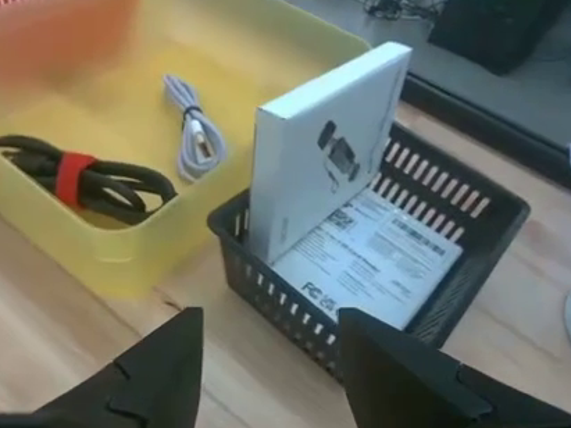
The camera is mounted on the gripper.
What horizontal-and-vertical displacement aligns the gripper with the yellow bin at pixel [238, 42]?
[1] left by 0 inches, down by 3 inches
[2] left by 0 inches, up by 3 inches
[2]
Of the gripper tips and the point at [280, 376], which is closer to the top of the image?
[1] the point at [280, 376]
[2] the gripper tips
[2]
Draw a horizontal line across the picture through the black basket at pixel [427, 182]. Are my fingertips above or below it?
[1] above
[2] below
[2]
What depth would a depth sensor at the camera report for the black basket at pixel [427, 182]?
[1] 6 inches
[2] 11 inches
[2]
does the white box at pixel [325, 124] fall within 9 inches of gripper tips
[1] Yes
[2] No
[1]
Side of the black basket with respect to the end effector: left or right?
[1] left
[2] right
[2]
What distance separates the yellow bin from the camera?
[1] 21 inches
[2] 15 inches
[2]
